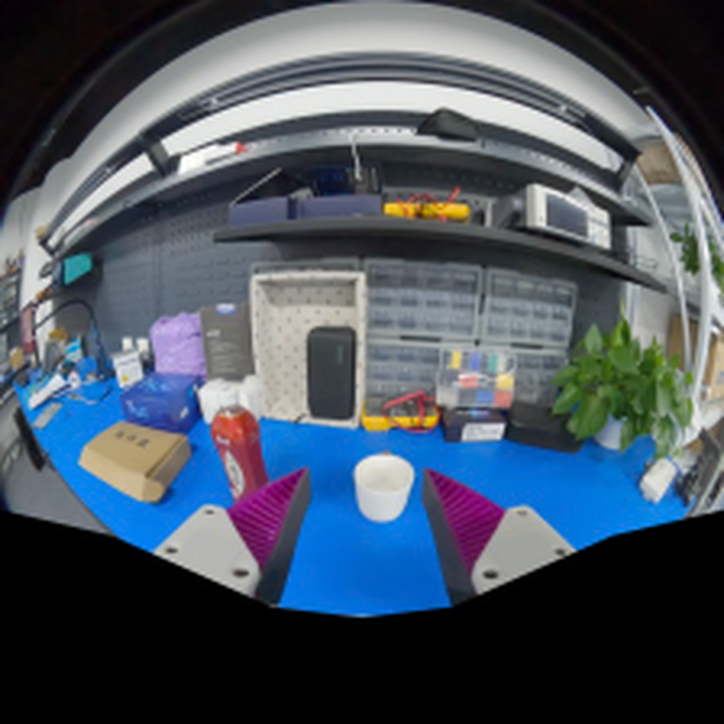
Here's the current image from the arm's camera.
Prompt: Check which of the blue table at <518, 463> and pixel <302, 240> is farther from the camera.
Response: Pixel <302, 240>

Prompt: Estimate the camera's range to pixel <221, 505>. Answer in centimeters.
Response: 39.2 cm

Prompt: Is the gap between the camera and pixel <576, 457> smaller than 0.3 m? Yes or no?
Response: No

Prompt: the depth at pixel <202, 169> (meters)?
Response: 0.534 m

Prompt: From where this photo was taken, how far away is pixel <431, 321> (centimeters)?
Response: 65.2 cm

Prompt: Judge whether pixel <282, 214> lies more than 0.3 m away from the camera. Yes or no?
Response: Yes

